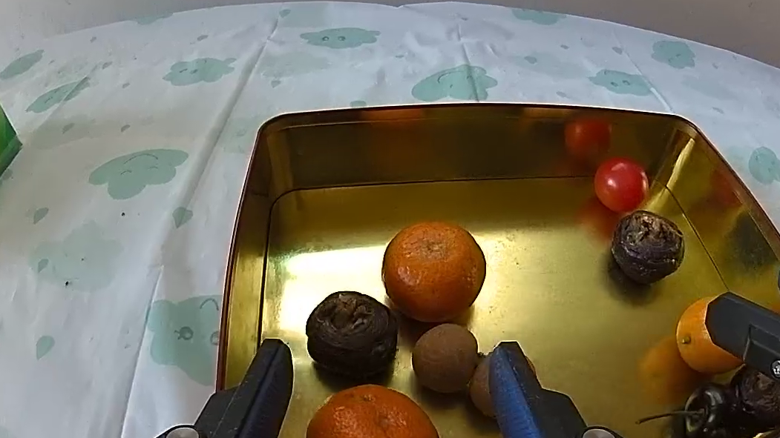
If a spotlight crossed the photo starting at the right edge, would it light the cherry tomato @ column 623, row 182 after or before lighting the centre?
Before.
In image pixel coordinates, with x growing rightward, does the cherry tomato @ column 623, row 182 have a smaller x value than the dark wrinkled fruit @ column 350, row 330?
No.
